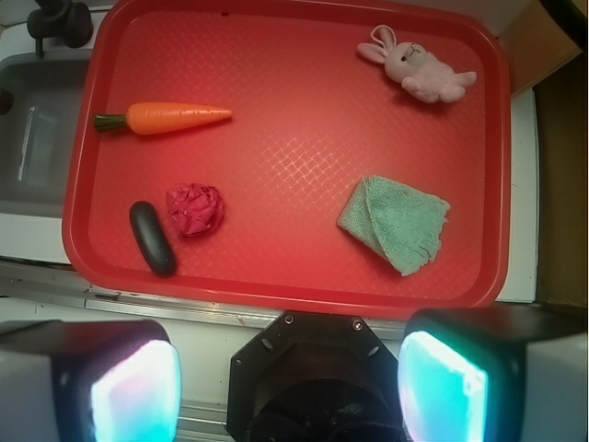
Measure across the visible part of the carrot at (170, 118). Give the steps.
Actual size ≈ 12.5 cm
Edges: (94, 118), (229, 118)
Size in pixels = 229 - 94 = 135 px
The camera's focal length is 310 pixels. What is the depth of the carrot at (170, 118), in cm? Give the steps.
Depth = focal length × actual size / size in pixels = 310 × 12.5 / 135 = 28.7 cm
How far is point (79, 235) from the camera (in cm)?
28.4
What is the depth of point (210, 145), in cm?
29.2
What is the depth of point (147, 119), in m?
0.272
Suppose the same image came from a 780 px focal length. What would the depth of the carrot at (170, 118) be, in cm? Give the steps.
Depth = focal length × actual size / size in pixels = 780 × 12.5 / 135 = 72.2 cm
